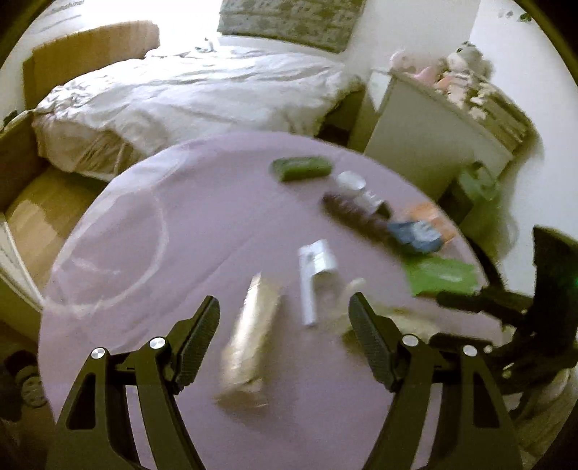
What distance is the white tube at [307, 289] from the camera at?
Approximately 18.6 centimeters
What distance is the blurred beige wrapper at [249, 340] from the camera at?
Approximately 13.5 centimeters
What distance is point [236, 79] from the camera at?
Approximately 101.6 centimeters
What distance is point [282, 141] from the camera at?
Approximately 33.0 centimeters
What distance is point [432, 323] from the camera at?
Approximately 19.0 centimeters
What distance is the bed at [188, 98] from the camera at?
Approximately 54.4 centimeters
